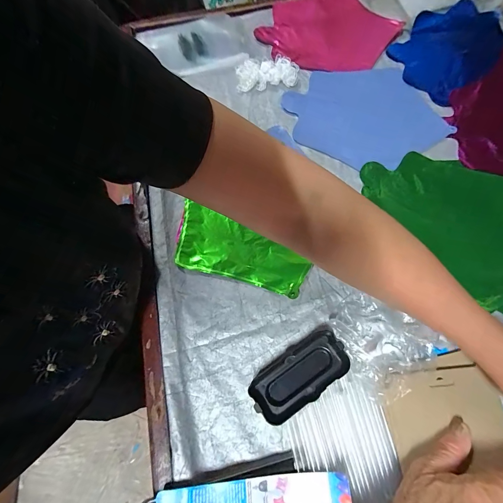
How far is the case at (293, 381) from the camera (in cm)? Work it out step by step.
Edge pixels: (256, 411), (341, 341)
Physical size ≈ 12.2 cm
Apparent size = √((341 - 256)² + (411 - 341)²) = 110 px
Focal length ≈ 280 px
Distance = focal length × physical size / apparent size = 280 × 12.2 / 110 = 31.1 cm
